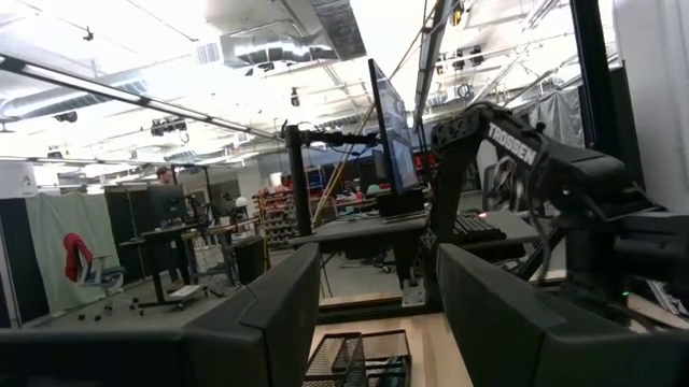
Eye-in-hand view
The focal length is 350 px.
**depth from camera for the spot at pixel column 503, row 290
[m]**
It's 0.072 metres away.

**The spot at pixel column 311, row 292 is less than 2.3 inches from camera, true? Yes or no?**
no

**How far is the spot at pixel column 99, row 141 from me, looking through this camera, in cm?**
Around 485.6 centimetres.

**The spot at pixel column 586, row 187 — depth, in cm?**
It's roughly 36.2 centimetres from the lens.

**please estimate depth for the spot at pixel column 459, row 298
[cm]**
The camera is 8.9 centimetres from the spot at pixel column 459, row 298.

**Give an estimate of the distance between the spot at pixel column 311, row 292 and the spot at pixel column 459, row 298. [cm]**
Looks like 3.8 centimetres.

